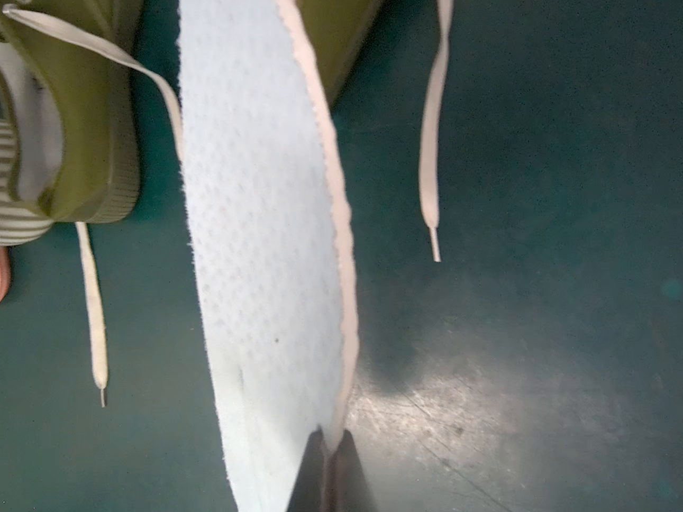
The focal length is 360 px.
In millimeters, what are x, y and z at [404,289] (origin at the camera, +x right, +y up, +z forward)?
(42, -21, 244)

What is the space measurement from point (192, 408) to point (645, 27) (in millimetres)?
390

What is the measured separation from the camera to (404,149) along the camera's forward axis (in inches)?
9.47

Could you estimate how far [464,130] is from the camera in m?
0.229

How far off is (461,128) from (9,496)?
0.591 m

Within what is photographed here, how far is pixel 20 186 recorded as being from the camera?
0.832 ft

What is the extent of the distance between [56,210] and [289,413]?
0.258 metres

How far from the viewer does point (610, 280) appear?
0.211 metres

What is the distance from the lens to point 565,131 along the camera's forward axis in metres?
0.214

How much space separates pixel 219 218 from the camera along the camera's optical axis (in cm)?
12.6

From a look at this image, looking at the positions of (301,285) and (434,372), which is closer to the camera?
(301,285)

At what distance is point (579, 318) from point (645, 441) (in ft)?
0.229

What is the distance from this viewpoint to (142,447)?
1.054ft

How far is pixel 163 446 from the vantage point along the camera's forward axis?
0.313m

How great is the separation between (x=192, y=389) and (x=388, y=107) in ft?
0.864

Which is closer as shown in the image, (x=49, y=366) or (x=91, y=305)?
(x=91, y=305)

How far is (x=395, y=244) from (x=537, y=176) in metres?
0.091

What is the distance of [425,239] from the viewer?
239 millimetres

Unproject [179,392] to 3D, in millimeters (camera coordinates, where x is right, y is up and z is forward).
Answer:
(-143, -112, 304)

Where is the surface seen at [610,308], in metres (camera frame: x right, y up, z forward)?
(0.150, -0.028, 0.211)

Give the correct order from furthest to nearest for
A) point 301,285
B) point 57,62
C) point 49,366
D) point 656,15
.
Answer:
1. point 49,366
2. point 57,62
3. point 656,15
4. point 301,285

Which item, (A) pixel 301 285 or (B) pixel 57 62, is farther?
(B) pixel 57 62

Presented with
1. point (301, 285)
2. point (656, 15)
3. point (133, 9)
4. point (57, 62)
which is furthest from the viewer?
point (133, 9)
